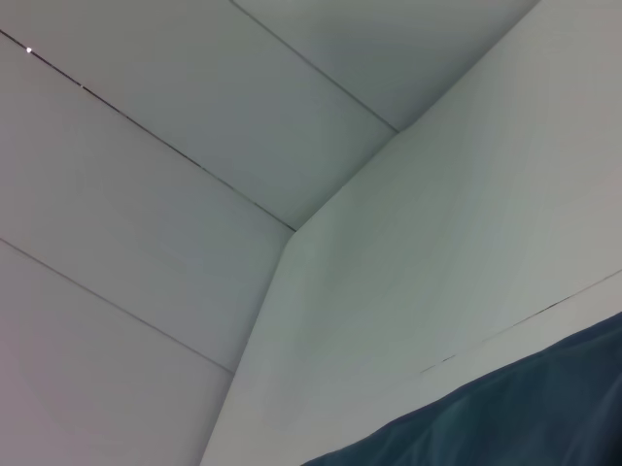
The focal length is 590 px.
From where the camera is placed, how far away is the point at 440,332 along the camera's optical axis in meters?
0.56

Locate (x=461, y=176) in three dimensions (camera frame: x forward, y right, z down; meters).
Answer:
(0.730, 0.179, -0.074)

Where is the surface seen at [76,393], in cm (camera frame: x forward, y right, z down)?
(92.0, -37.2, 24.5)

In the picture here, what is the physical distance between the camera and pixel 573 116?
58.2 centimetres

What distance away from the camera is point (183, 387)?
102.6 centimetres

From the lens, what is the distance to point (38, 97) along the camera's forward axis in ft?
3.55

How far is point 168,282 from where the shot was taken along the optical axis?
43.02 inches

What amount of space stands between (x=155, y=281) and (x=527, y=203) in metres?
0.72

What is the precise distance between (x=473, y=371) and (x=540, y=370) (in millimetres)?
89

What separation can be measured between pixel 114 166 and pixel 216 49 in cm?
29.8

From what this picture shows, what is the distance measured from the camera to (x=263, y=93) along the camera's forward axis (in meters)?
1.06

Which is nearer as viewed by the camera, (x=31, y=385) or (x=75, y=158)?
(x=31, y=385)

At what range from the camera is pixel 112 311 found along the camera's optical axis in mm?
1008

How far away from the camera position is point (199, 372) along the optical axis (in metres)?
1.06

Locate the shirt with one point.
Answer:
(505,418)

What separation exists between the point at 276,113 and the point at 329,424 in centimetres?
62.7

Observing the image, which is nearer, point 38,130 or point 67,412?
point 67,412

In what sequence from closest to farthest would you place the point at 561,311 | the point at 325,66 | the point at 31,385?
the point at 561,311, the point at 31,385, the point at 325,66
